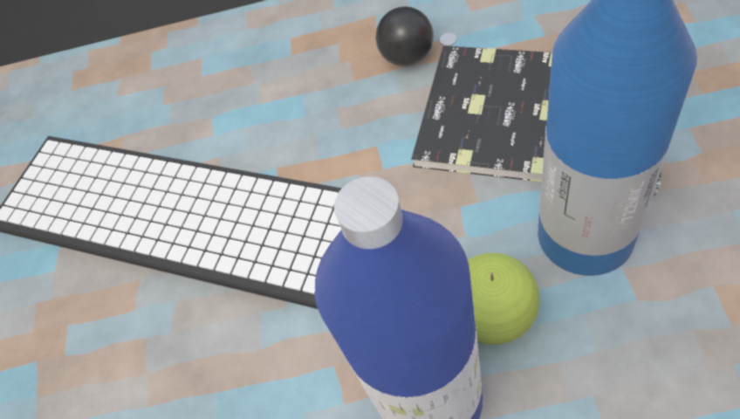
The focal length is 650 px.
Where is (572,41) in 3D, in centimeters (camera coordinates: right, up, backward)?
(12.6, 10.5, -40.9)

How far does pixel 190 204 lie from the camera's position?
2.275 feet

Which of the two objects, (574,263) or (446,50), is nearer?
(574,263)

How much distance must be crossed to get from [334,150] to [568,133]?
325 mm

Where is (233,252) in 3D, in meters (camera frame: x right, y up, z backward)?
(-0.136, -0.043, -0.652)

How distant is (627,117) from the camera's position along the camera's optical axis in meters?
0.407

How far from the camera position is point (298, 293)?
2.028ft

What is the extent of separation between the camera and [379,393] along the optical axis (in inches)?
16.37

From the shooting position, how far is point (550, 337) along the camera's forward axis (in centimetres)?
56.9

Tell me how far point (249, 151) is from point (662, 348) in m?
0.465

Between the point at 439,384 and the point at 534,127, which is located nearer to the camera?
the point at 439,384

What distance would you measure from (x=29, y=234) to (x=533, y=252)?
21.09 inches

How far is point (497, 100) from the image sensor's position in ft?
2.292

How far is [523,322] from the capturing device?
0.528m

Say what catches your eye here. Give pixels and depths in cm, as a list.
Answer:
- ball (404,36): 71.5 cm
- bottle (400,306): 32.7 cm
- keyboard (176,216): 68.8 cm

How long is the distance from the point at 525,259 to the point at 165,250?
1.178 ft

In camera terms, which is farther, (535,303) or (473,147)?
(473,147)

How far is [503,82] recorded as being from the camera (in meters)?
0.711
